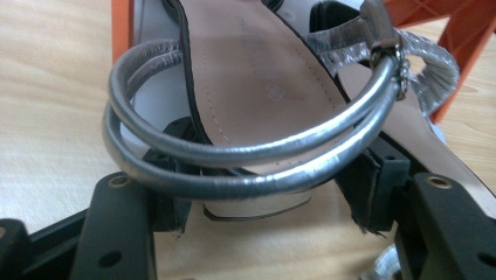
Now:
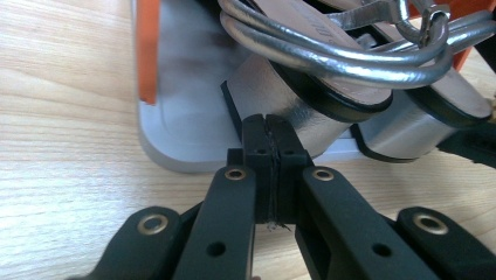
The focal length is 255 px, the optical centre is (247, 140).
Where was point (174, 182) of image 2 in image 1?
hidden
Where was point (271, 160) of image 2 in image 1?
moved
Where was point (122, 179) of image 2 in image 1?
[91, 157]
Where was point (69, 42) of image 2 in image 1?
[66, 37]
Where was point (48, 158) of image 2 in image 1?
[29, 134]
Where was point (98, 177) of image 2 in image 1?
[70, 154]
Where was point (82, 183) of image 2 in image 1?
[55, 158]
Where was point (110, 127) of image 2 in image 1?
[89, 112]
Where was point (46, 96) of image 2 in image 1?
[37, 82]
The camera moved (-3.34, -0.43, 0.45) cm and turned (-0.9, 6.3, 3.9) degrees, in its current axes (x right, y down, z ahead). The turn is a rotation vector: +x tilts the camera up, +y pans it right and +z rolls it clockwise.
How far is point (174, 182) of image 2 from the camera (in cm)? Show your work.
In image 1: hidden, so can't triangulate
Depth ≈ 11.4 cm
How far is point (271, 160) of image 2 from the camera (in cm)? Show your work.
In image 1: it moved, so can't triangulate
Depth ≈ 8.2 cm
